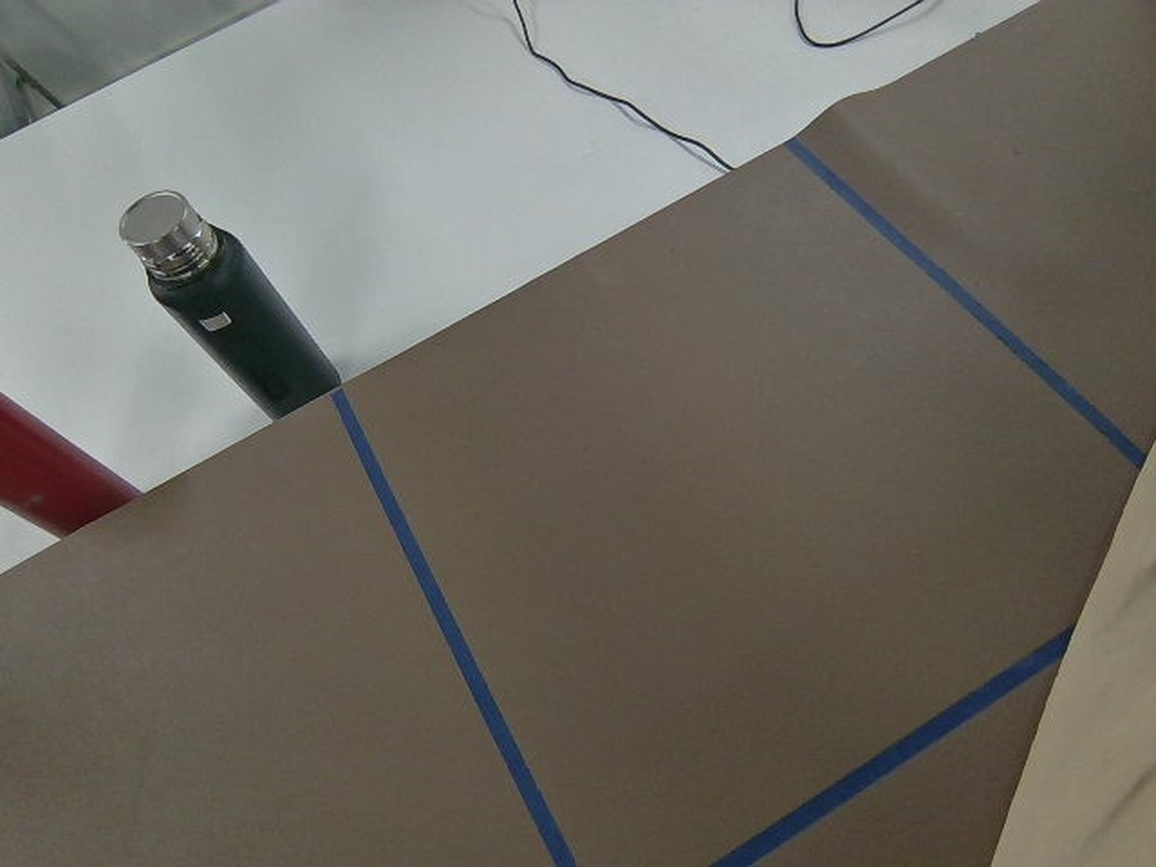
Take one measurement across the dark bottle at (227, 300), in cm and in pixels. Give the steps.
Real span: about 6.6 cm
Opposite edges: (186, 331), (263, 274)
Apparent span = sqrt((263 - 186)^2 + (331 - 274)^2) = 96 px
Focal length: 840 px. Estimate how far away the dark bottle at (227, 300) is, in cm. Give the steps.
Distance = focal length * real span / apparent span = 840 * 6.6 / 96 = 57.8 cm
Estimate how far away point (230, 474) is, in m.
0.595
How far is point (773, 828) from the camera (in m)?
0.434
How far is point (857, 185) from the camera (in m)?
0.629
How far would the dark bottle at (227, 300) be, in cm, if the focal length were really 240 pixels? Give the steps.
Distance = focal length * real span / apparent span = 240 * 6.6 / 96 = 16.5 cm
